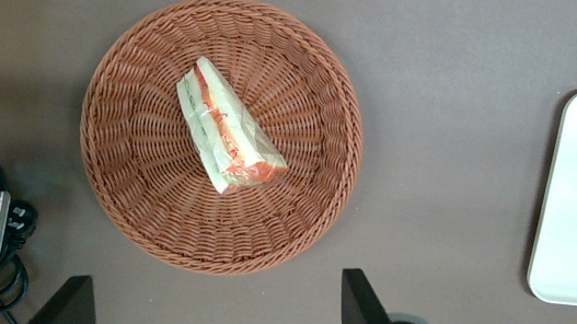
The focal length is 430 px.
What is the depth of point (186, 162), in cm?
49.1
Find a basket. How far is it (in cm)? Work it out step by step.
Position in the image: (136, 177)
Endpoints: (80, 135), (360, 135)
Apparent span = 360 - 80 = 280 px
Real span ≈ 29.4 cm
Depth = focal length · real span / apparent span = 430 · 29.4 / 280 = 45.1 cm
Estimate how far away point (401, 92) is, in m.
0.489
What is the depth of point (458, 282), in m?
0.524
